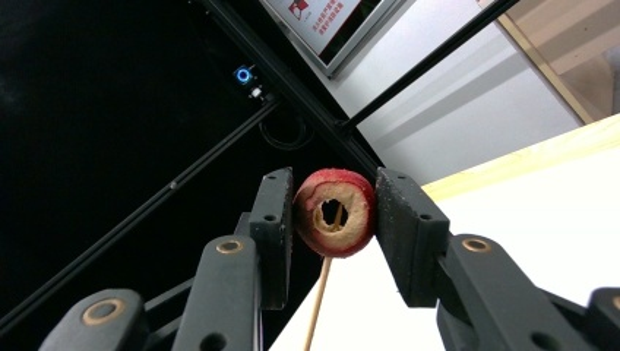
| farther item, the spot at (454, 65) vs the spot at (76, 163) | The spot at (454, 65) |
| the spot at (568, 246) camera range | 9.4 inches |
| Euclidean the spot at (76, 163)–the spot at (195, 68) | 24.4 inches |
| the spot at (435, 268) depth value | 2.9 inches |
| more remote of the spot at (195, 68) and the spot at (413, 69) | The spot at (195, 68) |
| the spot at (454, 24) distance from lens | 52.4 inches |
